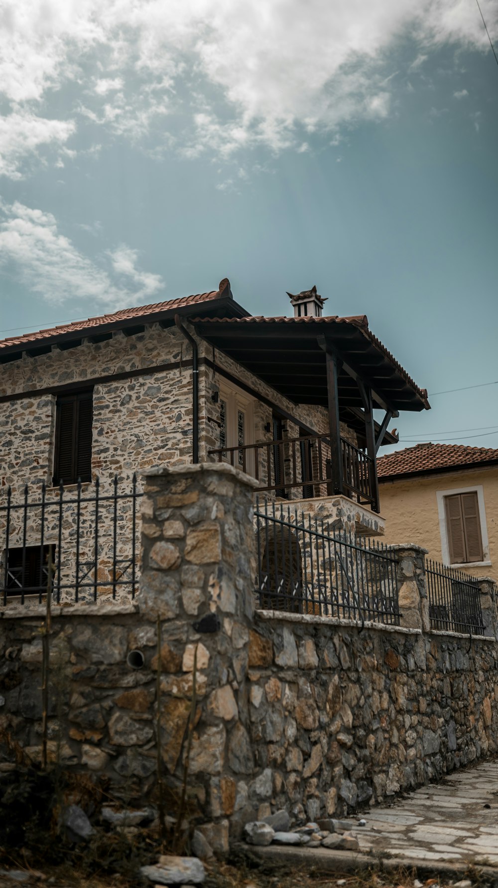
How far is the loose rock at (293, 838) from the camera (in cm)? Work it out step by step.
Endpoints: (272, 837), (310, 838)
Physical size ≈ 22.8 cm
Size in pixels = sqrt((310 - 272)^2 + (838 - 837)^2) = 38 px
Focal length ≈ 790 px
Depth = focal length * physical size / size in pixels = 790 * 22.8 / 38 = 474.0 cm
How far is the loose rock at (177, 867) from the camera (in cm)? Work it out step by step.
Endpoints: (140, 868), (205, 872)
Physical size ≈ 34.1 cm
Size in pixels = sqrt((205 - 140)^2 + (872 - 868)^2) = 65 px
Depth = focal length * physical size / size in pixels = 790 * 34.1 / 65 = 414.4 cm
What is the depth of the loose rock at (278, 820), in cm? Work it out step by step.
Endpoints: (261, 820), (291, 820)
Physical size ≈ 18.9 cm
Size in pixels = 291 - 261 = 30 px
Depth = focal length * physical size / size in pixels = 790 * 18.9 / 30 = 497.7 cm
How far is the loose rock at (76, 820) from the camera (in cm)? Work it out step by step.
Endpoints: (66, 808), (93, 835)
Physical size ≈ 22.1 cm
Size in pixels = sqrt((93 - 66)^2 + (835 - 808)^2) = 38 px
Depth = focal length * physical size / size in pixels = 790 * 22.1 / 38 = 459.4 cm
